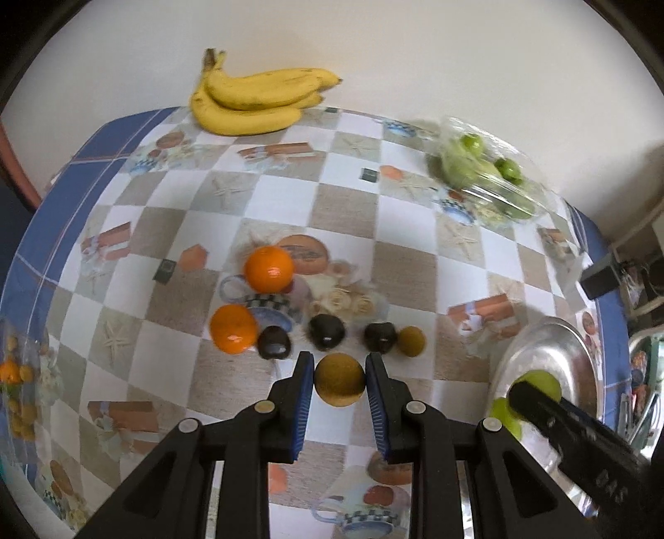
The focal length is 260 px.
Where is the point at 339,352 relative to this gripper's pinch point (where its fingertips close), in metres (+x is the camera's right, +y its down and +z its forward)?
(0.003, 0.014, 0.070)

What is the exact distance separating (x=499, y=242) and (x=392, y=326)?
199 mm

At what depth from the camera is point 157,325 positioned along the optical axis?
186 mm

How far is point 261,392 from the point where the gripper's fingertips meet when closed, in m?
0.088

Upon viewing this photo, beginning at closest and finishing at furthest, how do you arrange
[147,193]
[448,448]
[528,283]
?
[448,448] < [147,193] < [528,283]

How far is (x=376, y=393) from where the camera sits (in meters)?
0.095

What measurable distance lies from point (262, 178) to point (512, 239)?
1.060ft

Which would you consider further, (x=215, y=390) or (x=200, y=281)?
(x=200, y=281)

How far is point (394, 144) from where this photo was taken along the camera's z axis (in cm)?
31.4

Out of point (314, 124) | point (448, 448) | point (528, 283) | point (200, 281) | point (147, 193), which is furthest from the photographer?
point (314, 124)

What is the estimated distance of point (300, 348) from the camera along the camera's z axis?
0.649 feet

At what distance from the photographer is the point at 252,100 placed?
24.6 centimetres

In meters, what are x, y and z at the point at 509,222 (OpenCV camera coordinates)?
(0.243, -0.098, 0.289)

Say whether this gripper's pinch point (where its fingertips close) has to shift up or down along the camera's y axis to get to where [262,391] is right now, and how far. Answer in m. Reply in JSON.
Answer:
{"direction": "down", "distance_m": 0.043}

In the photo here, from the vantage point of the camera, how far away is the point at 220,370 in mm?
182

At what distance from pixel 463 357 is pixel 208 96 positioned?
451mm

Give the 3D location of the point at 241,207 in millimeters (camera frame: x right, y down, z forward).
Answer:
(-98, -87, 239)

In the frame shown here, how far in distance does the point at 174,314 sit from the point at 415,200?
0.277 meters

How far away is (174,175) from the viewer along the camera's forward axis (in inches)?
9.75

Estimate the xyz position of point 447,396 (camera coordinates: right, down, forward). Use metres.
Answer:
(0.098, 0.093, 0.196)

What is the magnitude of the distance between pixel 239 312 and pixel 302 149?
22.4cm

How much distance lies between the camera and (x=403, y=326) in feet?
0.707

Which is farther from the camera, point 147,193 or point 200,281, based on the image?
point 147,193

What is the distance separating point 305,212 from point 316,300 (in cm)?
9.3

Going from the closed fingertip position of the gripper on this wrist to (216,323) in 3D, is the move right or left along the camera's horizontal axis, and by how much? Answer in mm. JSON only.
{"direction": "left", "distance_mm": 86}

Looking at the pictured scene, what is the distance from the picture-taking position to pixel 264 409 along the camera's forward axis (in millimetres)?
80

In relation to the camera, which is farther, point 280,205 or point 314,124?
point 314,124
